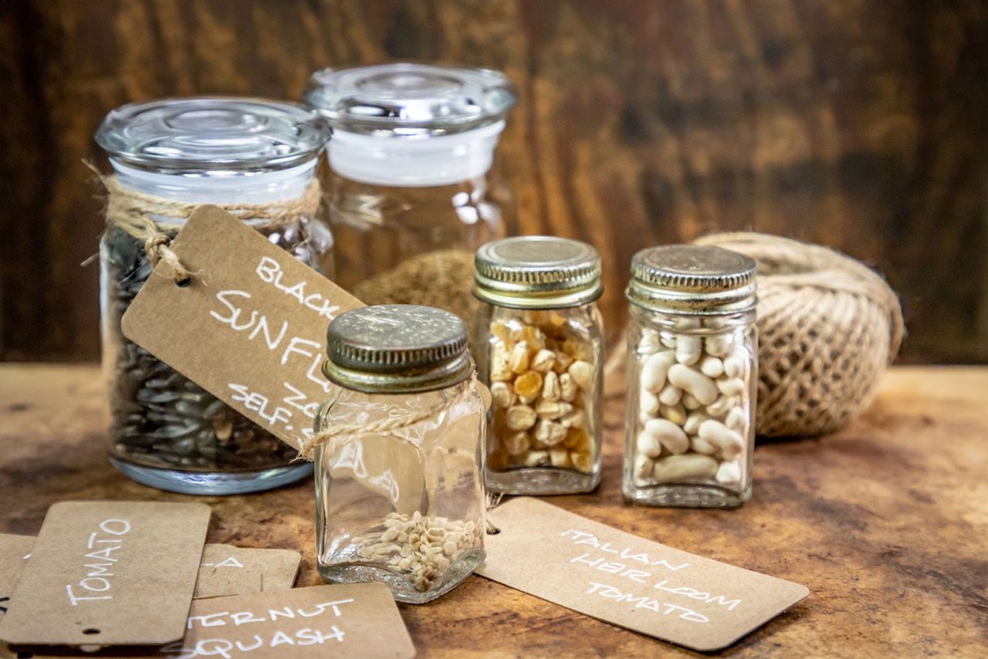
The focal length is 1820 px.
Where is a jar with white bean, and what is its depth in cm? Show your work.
Pixel: (691, 377)
Opposite edges: (687, 506), (692, 245)
Apparent span = sqrt((692 - 687)^2 + (506 - 245)^2) = 261 px
Actual span ≈ 9.4 cm
Distance from the camera = focal length * actual span / apparent span = 1820 * 9.4 / 261 = 65.5 cm
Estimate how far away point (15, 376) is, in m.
0.790
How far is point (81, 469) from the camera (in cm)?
69.9
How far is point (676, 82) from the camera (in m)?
0.806
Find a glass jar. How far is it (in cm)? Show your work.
Pixel: (149, 217)
Opposite edges: (176, 489), (218, 98)
Apparent span = sqrt((218 - 176)^2 + (489 - 98)^2) = 393 px
Actual span ≈ 14.4 cm
Distance from the camera = focal length * actual span / apparent span = 1820 * 14.4 / 393 = 66.7 cm
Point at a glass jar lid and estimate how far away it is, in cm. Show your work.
Pixel: (212, 134)
Opposite edges: (96, 134), (327, 134)
Apparent span = 327 - 96 = 231 px
Actual span ≈ 8.3 cm
Distance from the camera = focal length * actual span / apparent span = 1820 * 8.3 / 231 = 65.4 cm
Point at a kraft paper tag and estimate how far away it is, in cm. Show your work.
Pixel: (628, 578)
Opposite edges: (486, 539), (773, 616)
Apparent span = sqrt((773 - 486)^2 + (616 - 539)^2) = 297 px
Actual span ≈ 10.0 cm
Distance from the camera = focal length * actual span / apparent span = 1820 * 10.0 / 297 = 61.3 cm
